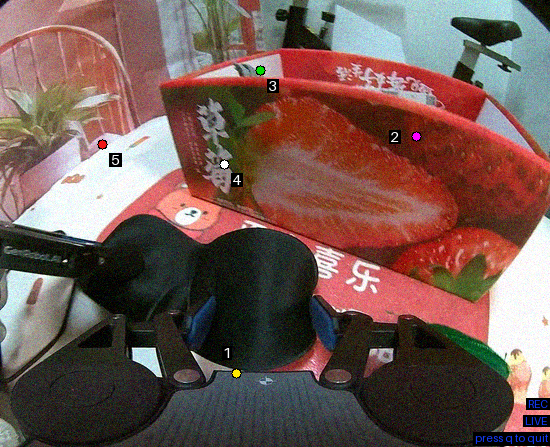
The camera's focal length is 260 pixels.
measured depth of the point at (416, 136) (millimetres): 110
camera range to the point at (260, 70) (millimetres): 285
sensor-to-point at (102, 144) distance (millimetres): 426
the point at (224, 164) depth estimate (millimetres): 209
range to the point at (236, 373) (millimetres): 63
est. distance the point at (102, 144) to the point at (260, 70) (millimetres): 359
